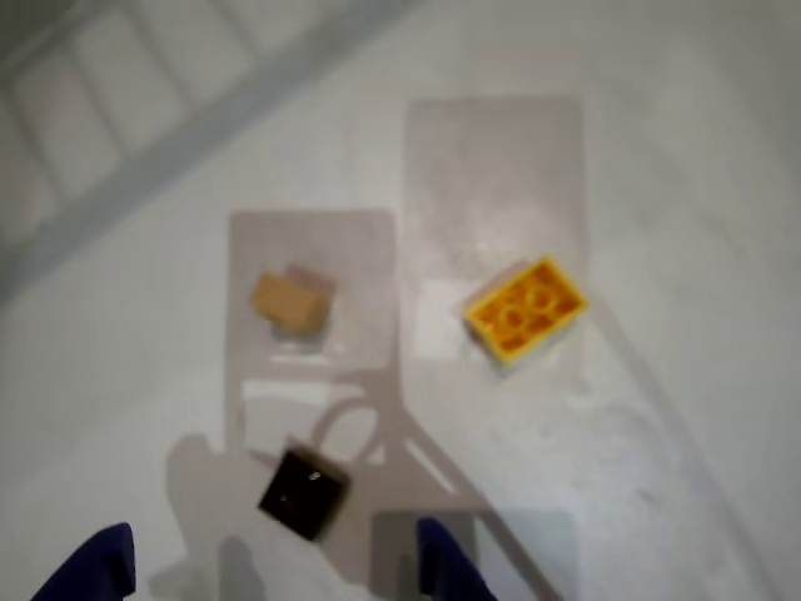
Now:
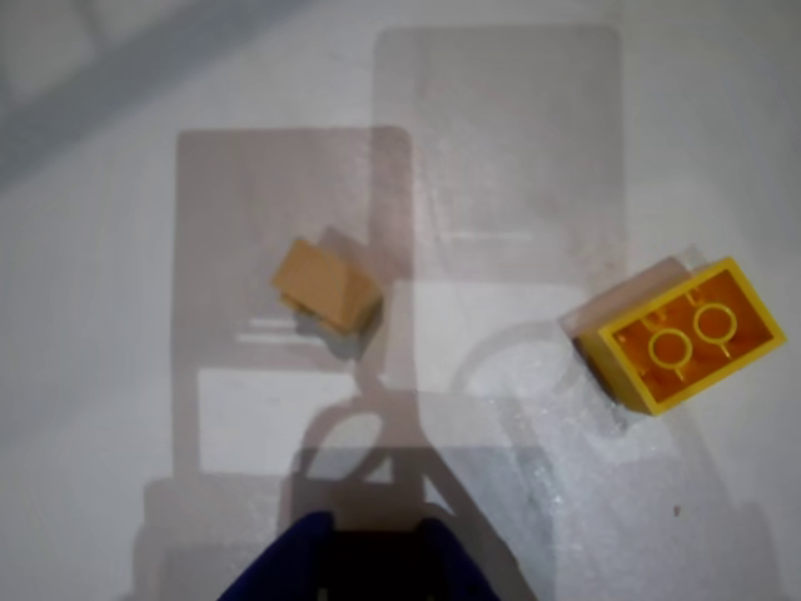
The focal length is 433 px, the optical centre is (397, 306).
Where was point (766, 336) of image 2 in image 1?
[576, 303]
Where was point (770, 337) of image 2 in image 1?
[578, 304]
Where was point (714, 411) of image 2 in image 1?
[561, 360]
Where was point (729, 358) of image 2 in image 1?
[552, 321]
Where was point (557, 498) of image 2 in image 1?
[463, 431]
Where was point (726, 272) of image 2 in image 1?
[544, 264]
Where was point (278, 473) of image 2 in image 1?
[275, 434]
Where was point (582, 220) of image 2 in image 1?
[461, 243]
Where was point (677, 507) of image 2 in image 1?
[545, 429]
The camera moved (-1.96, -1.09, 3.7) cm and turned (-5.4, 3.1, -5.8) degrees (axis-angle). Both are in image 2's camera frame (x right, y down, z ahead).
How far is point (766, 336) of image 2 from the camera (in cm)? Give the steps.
Match in image 1: (576, 303)
Lens distortion: small
With the camera's turn undone = (576, 303) rotated by (5.4, -3.1, 5.8) degrees = (551, 279)
Parallax in x = 551 - 766 = -215 px
Pixels from centre = 551 - 397 = 154 px
Depth = (focal length × move right - pixels from centre × move ahead) / parallax = (433 × (-1.96) - 154 × 3.7) / (-215) = (-848.68 - 569.8) / (-215) = -1418.48 / (-215) = 6.6 cm
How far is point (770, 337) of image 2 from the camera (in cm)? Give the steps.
Match in image 1: (578, 304)
Lens distortion: small
With the camera's turn undone = (578, 304) rotated by (5.4, -3.1, 5.8) degrees = (553, 280)
Parallax in x = 553 - 770 = -217 px
Pixels from centre = 553 - 397 = 156 px
Depth = (focal length × move right - pixels from centre × move ahead) / parallax = (433 × (-1.96) - 156 × 3.7) / (-217) = (-848.68 - 577.2) / (-217) = -1425.88 / (-217) = 6.6 cm
